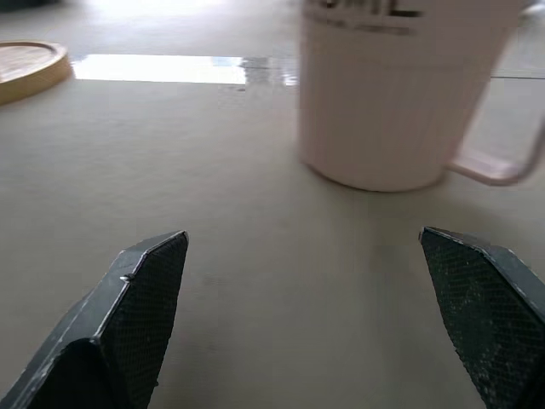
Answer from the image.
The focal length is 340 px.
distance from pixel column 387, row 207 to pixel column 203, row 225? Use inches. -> 2.9 inches
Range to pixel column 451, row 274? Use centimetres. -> 8.4 centimetres
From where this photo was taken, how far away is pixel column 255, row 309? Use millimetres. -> 100 millimetres
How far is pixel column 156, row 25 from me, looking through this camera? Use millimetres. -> 354 millimetres
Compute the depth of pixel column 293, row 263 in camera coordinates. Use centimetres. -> 11.4 centimetres
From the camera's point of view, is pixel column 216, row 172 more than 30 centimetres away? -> No
